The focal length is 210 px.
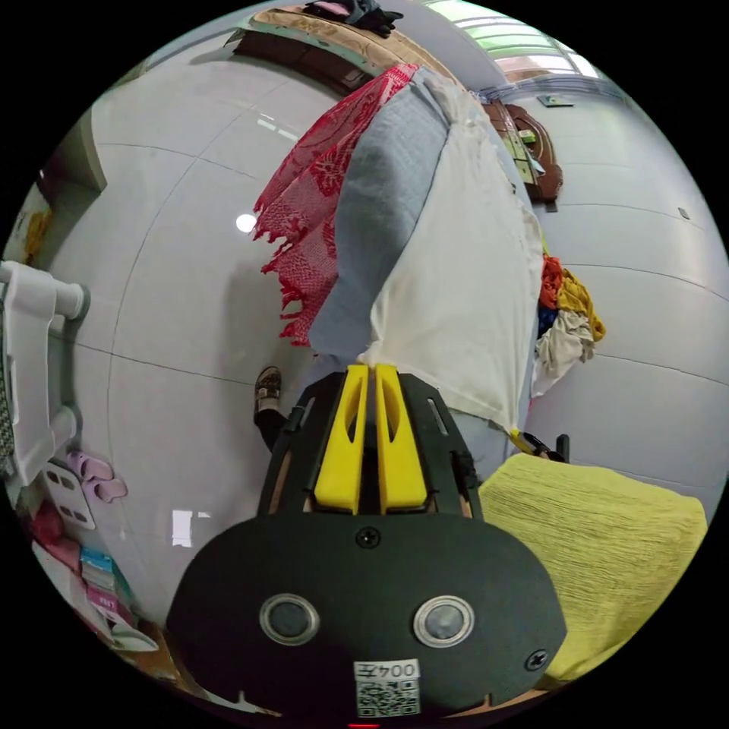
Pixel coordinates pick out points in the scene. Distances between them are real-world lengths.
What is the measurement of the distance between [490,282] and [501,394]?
0.326 metres

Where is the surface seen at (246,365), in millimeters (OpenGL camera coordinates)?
(-620, 32, -988)

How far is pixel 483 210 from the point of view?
372mm

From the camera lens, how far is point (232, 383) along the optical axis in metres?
0.953

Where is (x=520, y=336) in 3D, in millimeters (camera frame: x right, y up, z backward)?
(577, 133, -686)

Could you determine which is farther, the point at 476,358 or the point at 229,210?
the point at 229,210

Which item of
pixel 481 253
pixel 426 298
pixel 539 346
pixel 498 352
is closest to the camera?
pixel 426 298

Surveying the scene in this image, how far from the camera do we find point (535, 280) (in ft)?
2.530

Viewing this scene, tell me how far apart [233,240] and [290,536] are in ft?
3.894

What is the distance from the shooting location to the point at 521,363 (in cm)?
73.3

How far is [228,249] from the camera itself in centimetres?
80.0

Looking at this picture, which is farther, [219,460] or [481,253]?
[219,460]

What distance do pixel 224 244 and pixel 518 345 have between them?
135.5cm

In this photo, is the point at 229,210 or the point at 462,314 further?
the point at 229,210

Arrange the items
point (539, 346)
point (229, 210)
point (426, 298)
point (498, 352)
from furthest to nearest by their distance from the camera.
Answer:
point (539, 346)
point (229, 210)
point (498, 352)
point (426, 298)

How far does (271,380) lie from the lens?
3.284 ft

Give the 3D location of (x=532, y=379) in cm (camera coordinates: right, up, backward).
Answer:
(98.7, -4.4, -106.3)

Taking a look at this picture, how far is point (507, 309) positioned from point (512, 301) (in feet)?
0.225

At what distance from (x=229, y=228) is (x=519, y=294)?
1317 millimetres

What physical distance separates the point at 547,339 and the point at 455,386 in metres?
1.096

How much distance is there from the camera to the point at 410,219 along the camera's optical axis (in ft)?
0.735

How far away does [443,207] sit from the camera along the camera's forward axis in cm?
26.3

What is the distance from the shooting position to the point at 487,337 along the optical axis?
43.3 cm
